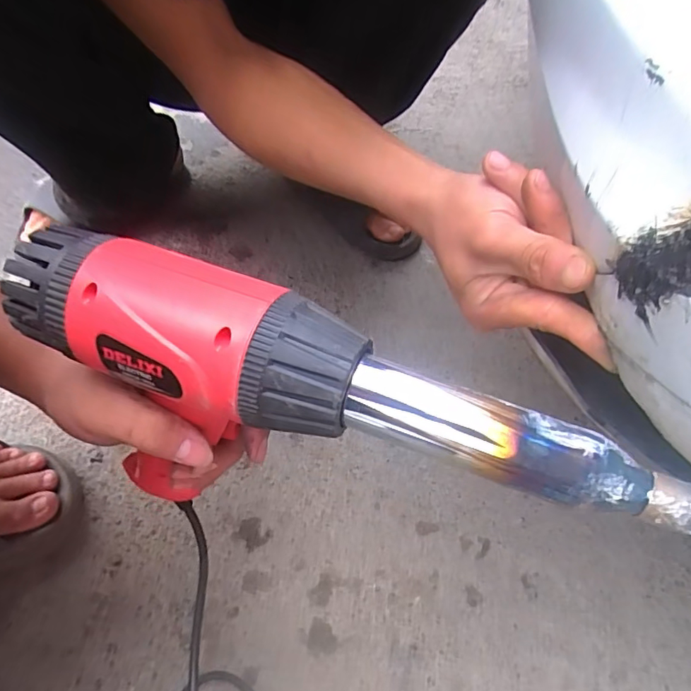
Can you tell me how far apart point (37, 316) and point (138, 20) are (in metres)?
0.262

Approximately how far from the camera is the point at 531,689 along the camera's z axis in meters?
0.389

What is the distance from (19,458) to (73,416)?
0.275 metres

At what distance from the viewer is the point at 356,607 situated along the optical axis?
0.427m

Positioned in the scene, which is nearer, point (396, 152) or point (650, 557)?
point (396, 152)

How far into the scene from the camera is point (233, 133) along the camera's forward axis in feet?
1.313

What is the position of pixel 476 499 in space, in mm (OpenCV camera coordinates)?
(132, 155, 484)

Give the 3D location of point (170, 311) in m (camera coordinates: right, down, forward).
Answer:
(-0.070, -0.013, 0.207)

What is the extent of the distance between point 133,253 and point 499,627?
1.359 ft

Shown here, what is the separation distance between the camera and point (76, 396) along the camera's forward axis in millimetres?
250

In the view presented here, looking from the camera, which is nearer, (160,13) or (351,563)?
(160,13)

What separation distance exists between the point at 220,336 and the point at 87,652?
370 mm

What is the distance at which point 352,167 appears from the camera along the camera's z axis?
1.076ft

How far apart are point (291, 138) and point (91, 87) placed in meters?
0.198

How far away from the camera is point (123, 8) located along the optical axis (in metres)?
0.370

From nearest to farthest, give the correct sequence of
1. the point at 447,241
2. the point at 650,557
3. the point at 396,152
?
the point at 447,241 → the point at 396,152 → the point at 650,557

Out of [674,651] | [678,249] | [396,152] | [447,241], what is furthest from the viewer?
[674,651]

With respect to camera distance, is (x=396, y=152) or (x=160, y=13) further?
(x=160, y=13)

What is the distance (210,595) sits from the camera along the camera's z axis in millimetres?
431

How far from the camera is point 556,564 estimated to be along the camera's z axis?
44.5 cm

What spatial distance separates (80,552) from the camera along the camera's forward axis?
0.449m

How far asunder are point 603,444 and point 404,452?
1.138 feet

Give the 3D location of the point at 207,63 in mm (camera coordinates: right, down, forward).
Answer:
(-95, -196, 372)
